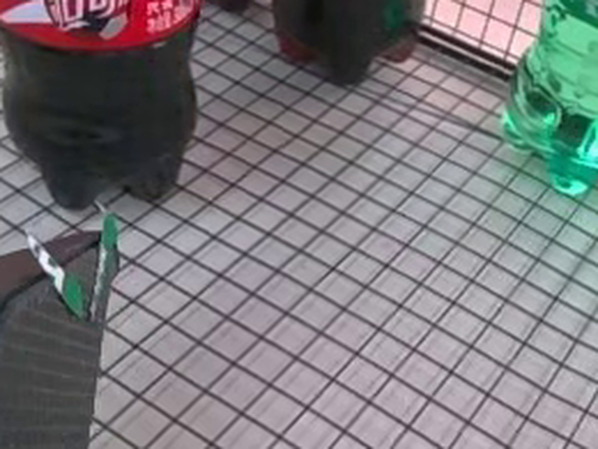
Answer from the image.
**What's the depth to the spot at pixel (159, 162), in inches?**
11.8in

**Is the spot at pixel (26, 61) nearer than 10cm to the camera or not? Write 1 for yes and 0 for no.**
0

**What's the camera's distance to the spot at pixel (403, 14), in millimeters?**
356mm

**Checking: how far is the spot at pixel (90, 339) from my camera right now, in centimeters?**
9.4cm

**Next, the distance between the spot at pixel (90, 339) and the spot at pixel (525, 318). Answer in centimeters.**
22.6cm

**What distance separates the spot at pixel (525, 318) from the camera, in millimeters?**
298mm

